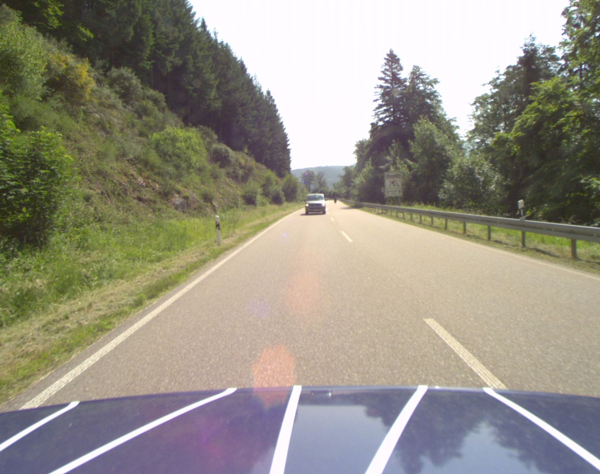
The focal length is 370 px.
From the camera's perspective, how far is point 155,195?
2185 cm

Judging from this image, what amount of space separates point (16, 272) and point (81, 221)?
13.8 feet

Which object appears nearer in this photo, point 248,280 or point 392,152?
point 248,280

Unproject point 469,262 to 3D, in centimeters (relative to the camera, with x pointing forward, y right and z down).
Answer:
(916, 414, 59)

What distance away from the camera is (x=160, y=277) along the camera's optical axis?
843cm

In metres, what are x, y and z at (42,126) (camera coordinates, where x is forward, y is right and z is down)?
(13.56, -9.67, -4.17)

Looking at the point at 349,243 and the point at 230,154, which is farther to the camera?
the point at 230,154

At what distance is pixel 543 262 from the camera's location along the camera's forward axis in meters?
8.74

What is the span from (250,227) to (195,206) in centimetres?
549

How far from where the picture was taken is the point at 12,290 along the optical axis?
6929 mm

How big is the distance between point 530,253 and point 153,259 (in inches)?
414

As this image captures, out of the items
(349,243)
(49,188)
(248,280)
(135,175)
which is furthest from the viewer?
(135,175)

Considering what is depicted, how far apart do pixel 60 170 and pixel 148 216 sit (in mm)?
9337

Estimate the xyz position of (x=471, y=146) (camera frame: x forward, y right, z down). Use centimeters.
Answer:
(6689, 3145, -1670)

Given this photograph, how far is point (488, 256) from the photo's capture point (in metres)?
9.76

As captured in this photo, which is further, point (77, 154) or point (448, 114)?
point (448, 114)

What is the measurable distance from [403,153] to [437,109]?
65.2 feet

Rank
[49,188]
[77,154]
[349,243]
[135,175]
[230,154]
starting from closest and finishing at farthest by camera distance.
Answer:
[49,188], [349,243], [77,154], [135,175], [230,154]

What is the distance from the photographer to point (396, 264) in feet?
29.4

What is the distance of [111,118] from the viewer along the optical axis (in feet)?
82.8

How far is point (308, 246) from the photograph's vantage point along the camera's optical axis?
12697 millimetres

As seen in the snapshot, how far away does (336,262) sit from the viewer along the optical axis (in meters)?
9.48

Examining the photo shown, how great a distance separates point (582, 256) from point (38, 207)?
13474 mm
